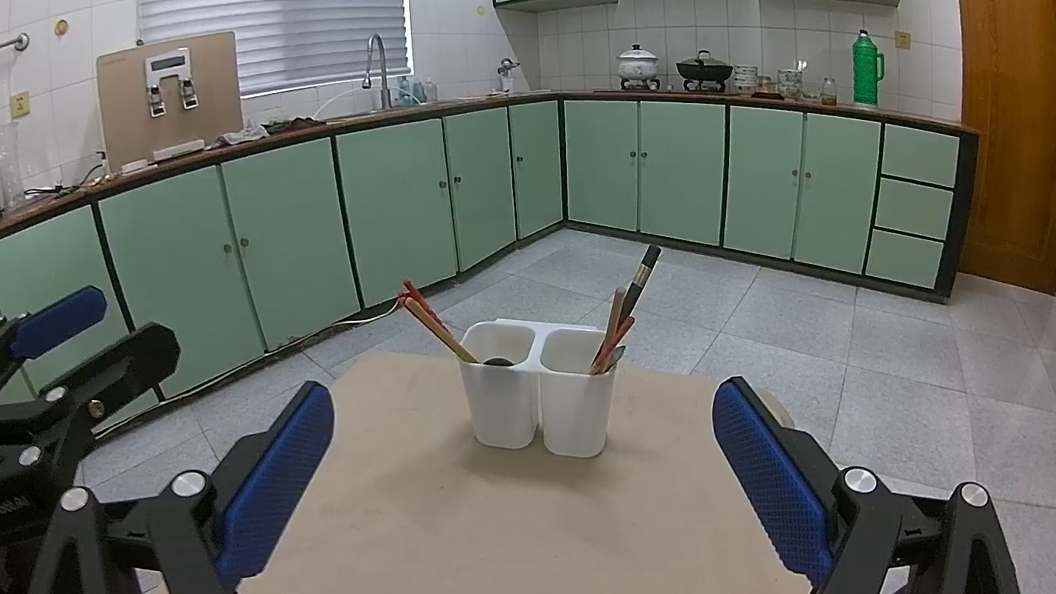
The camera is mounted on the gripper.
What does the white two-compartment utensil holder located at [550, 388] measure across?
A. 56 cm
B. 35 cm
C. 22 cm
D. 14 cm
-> D
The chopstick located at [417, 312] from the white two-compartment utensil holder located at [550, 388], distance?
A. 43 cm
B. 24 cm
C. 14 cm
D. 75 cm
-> C
